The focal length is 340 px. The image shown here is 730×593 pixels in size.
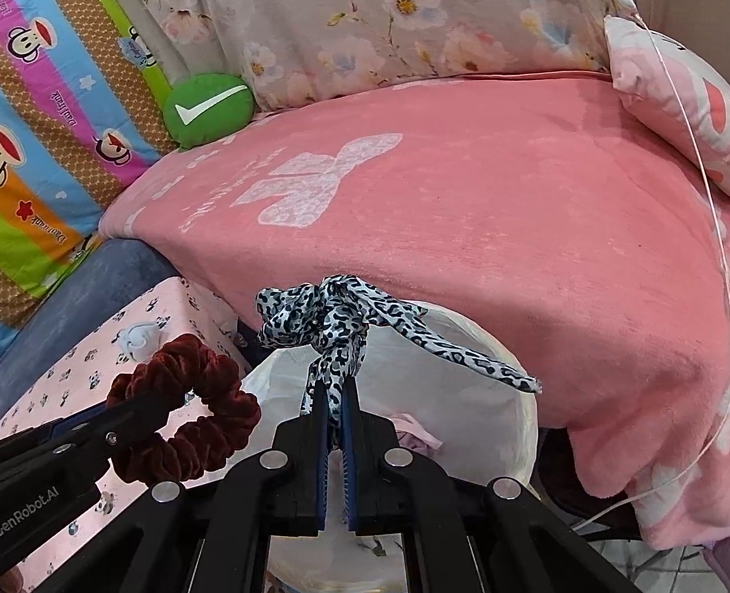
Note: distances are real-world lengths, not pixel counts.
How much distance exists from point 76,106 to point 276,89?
707 millimetres

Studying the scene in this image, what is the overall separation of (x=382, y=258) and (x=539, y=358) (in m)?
0.172

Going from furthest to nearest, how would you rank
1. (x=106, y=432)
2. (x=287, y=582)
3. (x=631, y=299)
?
(x=631, y=299)
(x=287, y=582)
(x=106, y=432)

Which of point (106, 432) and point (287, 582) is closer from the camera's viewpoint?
point (106, 432)

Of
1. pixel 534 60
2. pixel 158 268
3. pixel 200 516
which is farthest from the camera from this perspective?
pixel 158 268

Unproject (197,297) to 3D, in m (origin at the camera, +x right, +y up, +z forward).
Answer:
(-0.288, 0.000, 0.548)

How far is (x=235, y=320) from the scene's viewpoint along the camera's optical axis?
0.657m

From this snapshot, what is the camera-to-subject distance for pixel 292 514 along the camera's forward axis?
0.064 meters

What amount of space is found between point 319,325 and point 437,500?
0.263ft

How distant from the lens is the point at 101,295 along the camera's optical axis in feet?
2.202

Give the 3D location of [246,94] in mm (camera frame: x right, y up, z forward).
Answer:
(-414, 745, 1056)

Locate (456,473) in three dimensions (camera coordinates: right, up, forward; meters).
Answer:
(0.118, -0.217, 0.381)

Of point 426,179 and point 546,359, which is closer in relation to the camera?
point 546,359

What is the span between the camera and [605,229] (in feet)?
0.868

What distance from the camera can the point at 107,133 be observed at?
0.839m

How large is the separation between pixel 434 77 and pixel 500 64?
0.190 meters

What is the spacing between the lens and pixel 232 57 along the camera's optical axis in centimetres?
95.4

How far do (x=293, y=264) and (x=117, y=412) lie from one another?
30.4 centimetres

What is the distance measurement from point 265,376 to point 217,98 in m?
1.163

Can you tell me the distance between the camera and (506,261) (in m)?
0.278

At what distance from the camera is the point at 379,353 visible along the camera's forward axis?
0.348 m

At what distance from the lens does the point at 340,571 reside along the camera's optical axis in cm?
17.9

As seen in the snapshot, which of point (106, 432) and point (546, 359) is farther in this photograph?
point (546, 359)
